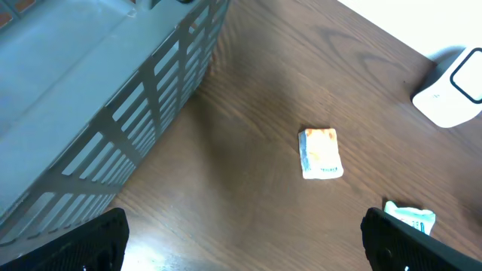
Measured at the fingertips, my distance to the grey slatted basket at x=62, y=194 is 0.120 m.
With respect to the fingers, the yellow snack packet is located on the right.
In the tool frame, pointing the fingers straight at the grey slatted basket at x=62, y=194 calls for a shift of 0.109 m left and 0.025 m down.
